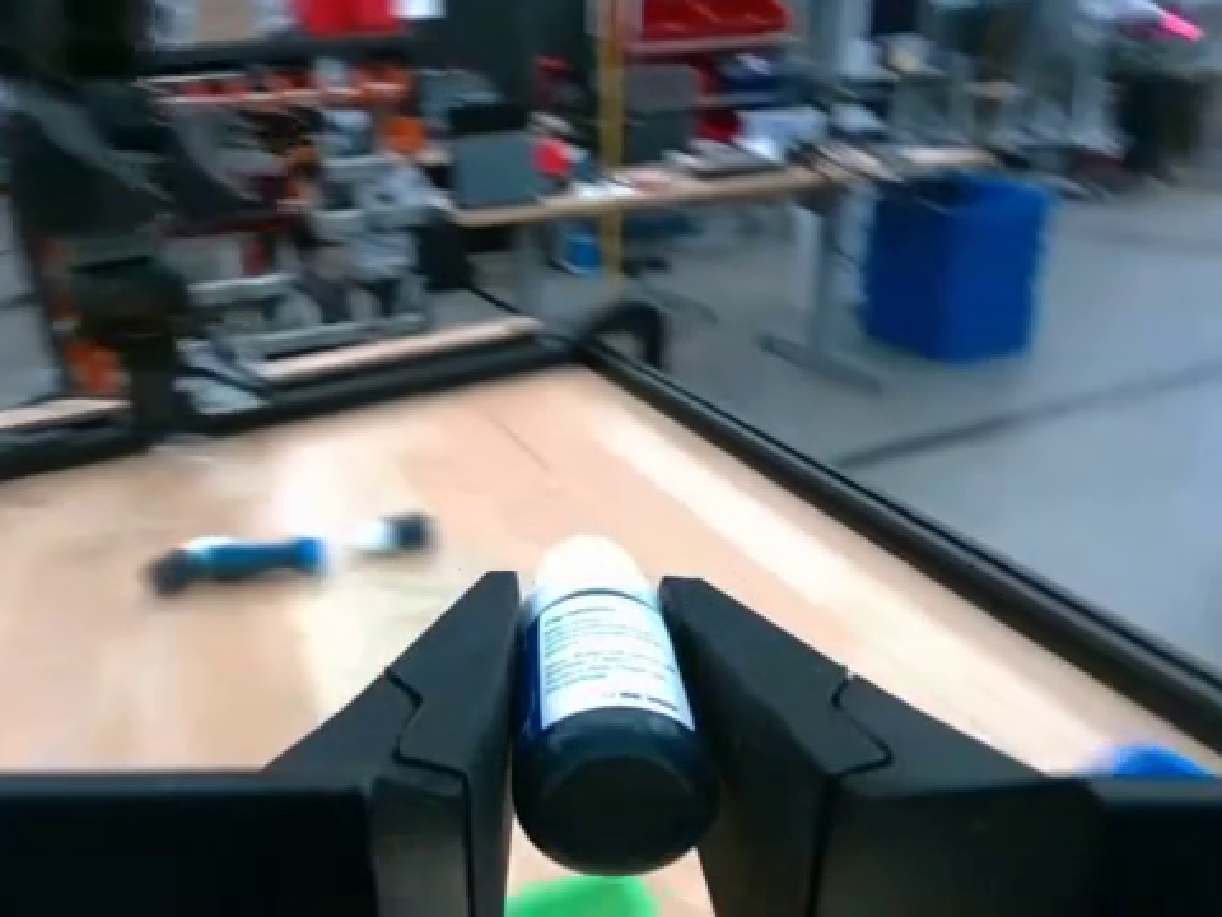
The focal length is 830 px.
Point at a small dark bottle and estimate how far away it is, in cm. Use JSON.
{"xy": [612, 762], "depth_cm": 7.2}
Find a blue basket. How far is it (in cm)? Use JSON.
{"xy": [955, 233], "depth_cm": 280.3}
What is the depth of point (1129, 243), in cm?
434.1
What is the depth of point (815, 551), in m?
0.439
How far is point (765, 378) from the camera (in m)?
3.074
